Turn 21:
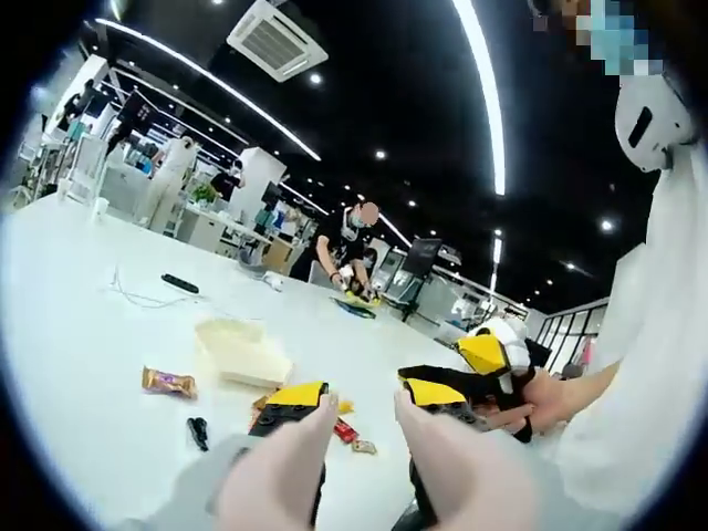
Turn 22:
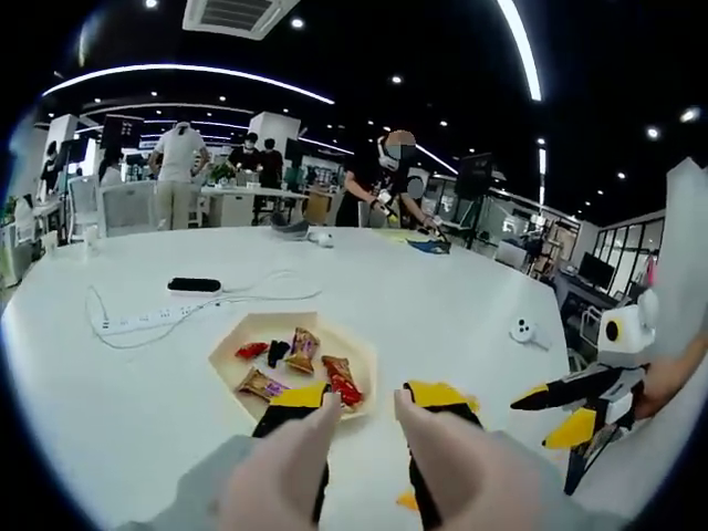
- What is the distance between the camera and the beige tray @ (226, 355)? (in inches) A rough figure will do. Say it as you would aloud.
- nine inches
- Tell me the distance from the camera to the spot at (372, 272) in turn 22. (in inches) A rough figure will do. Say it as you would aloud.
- twenty-seven inches
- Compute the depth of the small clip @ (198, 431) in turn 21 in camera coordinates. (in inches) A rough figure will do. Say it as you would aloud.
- seven inches
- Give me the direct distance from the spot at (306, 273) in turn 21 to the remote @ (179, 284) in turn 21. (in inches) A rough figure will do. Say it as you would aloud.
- forty-seven inches
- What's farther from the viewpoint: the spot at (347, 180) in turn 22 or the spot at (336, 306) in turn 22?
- the spot at (347, 180) in turn 22
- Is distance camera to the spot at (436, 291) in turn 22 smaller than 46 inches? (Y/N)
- Y
